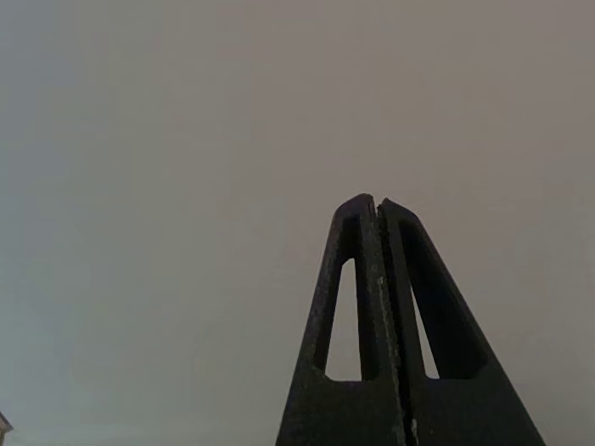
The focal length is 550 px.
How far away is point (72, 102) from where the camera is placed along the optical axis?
0.48 meters

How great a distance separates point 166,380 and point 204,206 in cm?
31.8

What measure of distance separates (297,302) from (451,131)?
26.4 centimetres

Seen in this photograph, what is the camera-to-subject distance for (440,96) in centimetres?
44.8

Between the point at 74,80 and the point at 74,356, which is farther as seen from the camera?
the point at 74,356

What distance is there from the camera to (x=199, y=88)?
465mm

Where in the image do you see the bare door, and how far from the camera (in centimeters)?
[290, 93], 46.0 centimeters

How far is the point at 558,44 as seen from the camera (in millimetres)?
412

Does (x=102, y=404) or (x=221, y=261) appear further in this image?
(x=102, y=404)

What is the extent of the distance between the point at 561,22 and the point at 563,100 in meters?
0.07

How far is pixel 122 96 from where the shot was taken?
475 millimetres

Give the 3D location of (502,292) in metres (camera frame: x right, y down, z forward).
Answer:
(0.223, 0.078, 0.587)

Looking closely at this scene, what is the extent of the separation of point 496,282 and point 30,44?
1.603ft

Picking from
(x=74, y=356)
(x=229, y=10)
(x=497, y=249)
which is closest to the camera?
(x=229, y=10)

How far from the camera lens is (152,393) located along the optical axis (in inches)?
30.44

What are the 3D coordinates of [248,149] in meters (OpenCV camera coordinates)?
(-0.044, -0.064, 0.499)

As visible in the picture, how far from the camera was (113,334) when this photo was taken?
693 millimetres

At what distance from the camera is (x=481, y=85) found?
1.442ft
